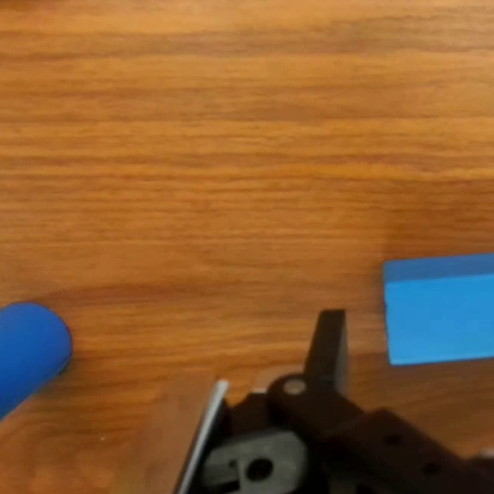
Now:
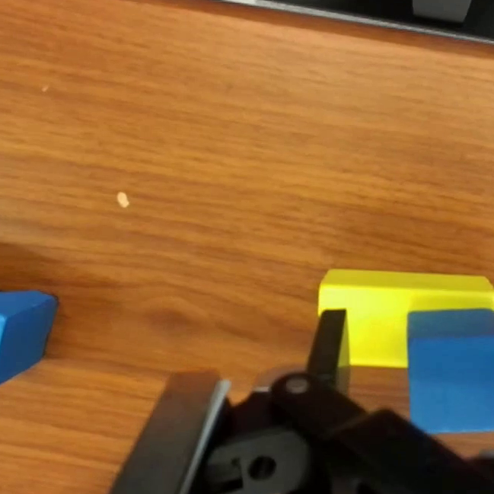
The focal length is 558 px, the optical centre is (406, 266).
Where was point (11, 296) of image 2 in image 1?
out of view
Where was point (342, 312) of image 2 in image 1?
on the gripper
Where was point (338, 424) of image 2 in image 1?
on the gripper
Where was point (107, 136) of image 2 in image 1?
out of view
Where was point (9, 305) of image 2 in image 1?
out of view
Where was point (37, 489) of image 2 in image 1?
out of view
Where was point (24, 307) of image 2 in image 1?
out of view
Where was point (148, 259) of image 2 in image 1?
out of view
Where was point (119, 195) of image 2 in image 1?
out of view
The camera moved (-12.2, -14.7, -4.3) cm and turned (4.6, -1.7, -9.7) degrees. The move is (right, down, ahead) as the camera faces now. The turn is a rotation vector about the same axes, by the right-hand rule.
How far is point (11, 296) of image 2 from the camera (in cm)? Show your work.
Match in image 1: out of view, so can't triangulate
Estimated depth ≈ 21.4 cm
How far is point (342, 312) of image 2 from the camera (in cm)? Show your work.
Match in image 1: it moves with the camera, so can't triangulate
Estimated depth ≈ 14.9 cm
